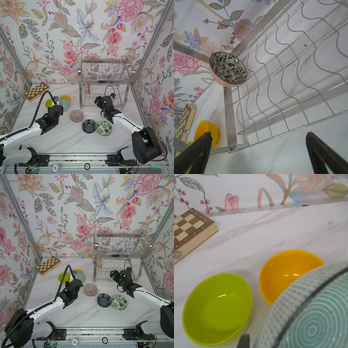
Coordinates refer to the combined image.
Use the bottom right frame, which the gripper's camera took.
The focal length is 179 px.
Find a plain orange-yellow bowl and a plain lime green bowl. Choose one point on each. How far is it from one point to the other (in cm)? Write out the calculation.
Plain orange-yellow bowl: at (286, 271), depth ≈ 32.4 cm
Plain lime green bowl: at (217, 310), depth ≈ 31.8 cm
Gap in the image plane ≈ 13.9 cm
Depth gap = 32.4 − 31.8 = 0.6 cm
Total distance = √(gap in the image plane² + depth gap²) = √(13.9² + 0.6²) = 13.9 cm
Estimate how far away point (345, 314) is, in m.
0.12
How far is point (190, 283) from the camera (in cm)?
38.4
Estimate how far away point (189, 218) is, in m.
0.50
